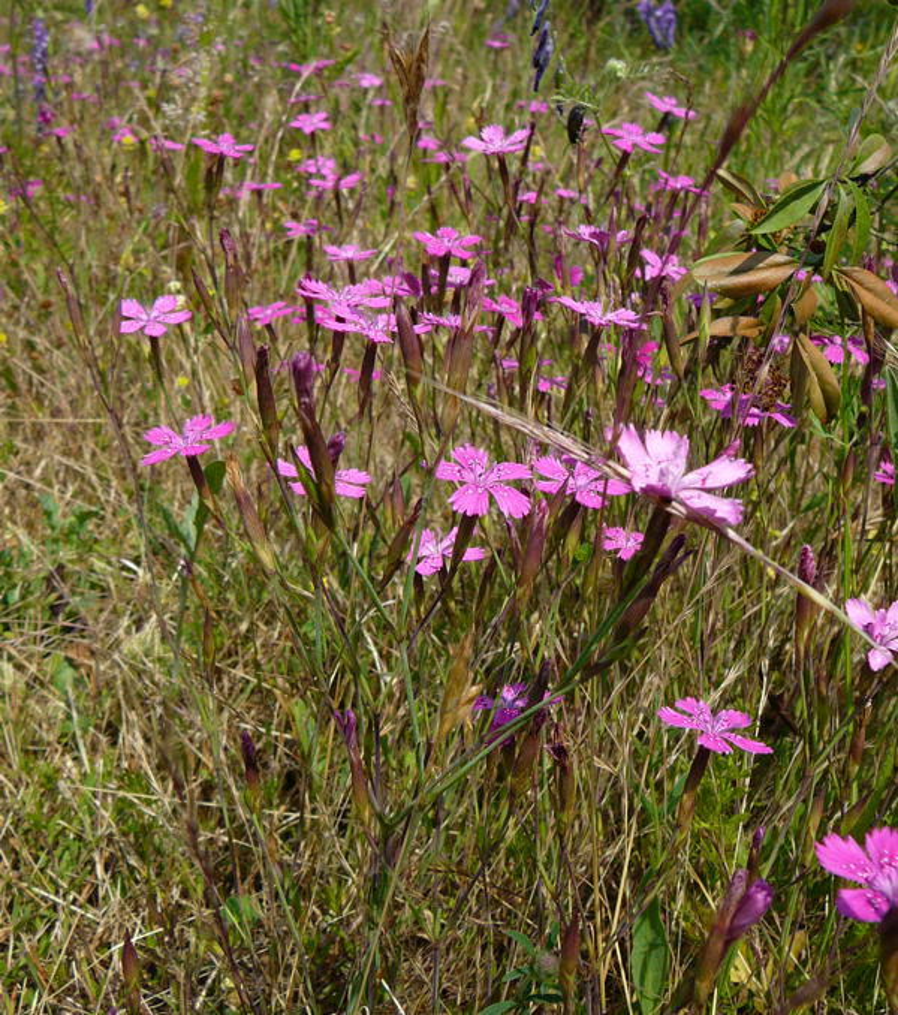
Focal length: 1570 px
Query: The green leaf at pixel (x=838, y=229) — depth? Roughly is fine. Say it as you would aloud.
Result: three hundred sixty-five millimetres
